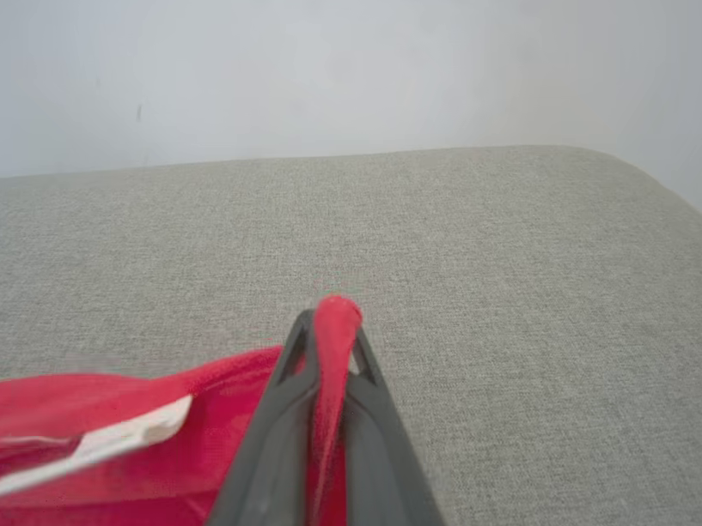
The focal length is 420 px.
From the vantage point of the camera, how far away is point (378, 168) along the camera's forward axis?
1.130ft

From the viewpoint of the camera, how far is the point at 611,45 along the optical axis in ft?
1.532

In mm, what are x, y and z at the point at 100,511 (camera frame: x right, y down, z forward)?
(-81, 81, 130)

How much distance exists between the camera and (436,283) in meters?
0.221

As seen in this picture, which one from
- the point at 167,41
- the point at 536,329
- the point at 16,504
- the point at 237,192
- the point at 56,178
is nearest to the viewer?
the point at 16,504

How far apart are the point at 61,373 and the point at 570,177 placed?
1.163 feet

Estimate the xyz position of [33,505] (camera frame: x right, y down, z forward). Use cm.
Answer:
(-10.5, 8.0, 13.0)

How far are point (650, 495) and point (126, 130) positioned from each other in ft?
1.821

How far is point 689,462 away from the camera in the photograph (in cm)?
15.3

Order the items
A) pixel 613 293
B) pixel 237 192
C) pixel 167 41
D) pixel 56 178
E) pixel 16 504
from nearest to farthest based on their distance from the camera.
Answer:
pixel 16 504
pixel 613 293
pixel 237 192
pixel 56 178
pixel 167 41

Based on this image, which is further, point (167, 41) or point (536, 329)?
point (167, 41)

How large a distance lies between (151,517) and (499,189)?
0.283 meters

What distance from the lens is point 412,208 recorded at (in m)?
0.283

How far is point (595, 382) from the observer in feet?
0.584

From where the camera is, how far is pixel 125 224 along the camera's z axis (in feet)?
0.876

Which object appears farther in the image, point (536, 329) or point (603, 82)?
point (603, 82)

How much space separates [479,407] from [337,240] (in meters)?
0.124

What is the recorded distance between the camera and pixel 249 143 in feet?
1.663

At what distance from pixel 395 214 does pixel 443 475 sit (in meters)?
0.168

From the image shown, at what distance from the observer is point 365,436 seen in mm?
67

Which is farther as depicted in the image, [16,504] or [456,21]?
[456,21]

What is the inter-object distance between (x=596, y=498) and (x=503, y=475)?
0.104 ft

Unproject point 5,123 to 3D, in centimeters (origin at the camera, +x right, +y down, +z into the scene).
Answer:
(-39.8, -16.1, 46.8)
